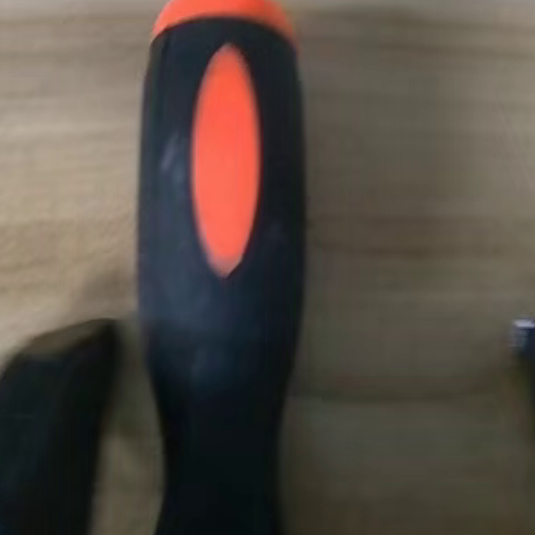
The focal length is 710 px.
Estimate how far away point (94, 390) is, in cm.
9.8
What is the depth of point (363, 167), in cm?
11.9
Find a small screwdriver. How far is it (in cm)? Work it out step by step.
Location: (219, 300)
Edges: (137, 297), (302, 297)
Apparent size = 302 − 137 = 165 px
Actual size ≈ 2.2 cm
Distance from the camera = focal length × actual size / apparent size = 710 × 2.2 / 165 = 9.5 cm
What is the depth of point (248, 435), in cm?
8.7
